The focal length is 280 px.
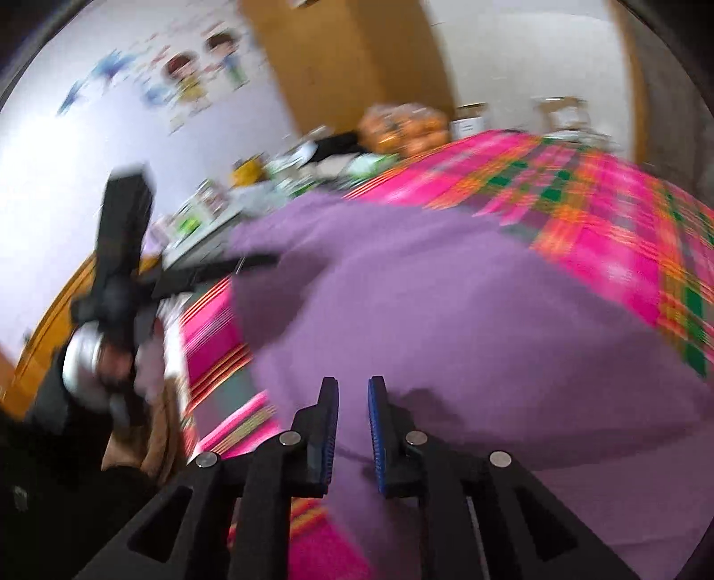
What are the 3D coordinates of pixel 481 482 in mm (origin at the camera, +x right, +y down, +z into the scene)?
(37, 49, 62)

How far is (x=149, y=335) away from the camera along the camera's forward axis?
0.576ft

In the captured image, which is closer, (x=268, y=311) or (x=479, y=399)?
(x=479, y=399)

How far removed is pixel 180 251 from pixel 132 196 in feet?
3.52

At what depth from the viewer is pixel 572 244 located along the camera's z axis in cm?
17.9

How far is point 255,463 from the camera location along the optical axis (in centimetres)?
6.5

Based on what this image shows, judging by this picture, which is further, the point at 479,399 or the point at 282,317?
the point at 282,317

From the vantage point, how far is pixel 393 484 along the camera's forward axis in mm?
65

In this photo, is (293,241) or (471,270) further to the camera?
(293,241)

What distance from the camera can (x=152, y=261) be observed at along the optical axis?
1.10m

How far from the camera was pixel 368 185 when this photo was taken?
1.275 feet

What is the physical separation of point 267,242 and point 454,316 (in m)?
0.25

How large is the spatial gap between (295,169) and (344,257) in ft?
2.23

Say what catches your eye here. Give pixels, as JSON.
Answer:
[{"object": "cartoon wall stickers", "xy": [188, 75]}]

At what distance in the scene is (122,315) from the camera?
14.1 cm

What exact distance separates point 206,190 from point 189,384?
1.40m

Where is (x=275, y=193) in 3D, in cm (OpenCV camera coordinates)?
(-32.3, -48.3, 100.5)

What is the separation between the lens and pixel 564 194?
0.752 feet
